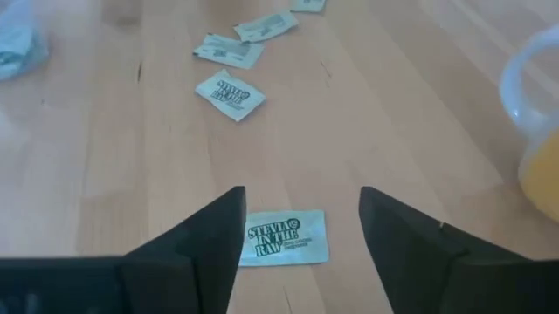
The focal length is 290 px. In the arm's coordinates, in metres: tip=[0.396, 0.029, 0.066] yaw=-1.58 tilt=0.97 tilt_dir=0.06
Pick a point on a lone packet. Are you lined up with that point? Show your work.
Lone packet: pixel (286, 237)
Going straight down, the gripper lands at: (310, 257)
Error right in the image: about -0.014 m
Error up in the image: about 0.012 m
Image right, in the arm's axes = (cos(yaw), sin(yaw)) = (cos(-1.58), sin(-1.58)) = (-0.009, -1.000)
Image up, in the arm's axes = (-sin(yaw), cos(yaw)) = (1.000, -0.009)
Move = error right * image right + error up * image up = -0.014 * (-0.009, -1.000) + 0.012 * (1.000, -0.009) = (0.012, 0.014) m
Target = tip + move = (0.396, 0.029) + (0.012, 0.014) = (0.408, 0.043) m
Distance to move = sqrt(0.012^2 + 0.014^2) = 0.018 m
Lined up (within 0.02 m)? 0.018 < 0.02, so yes
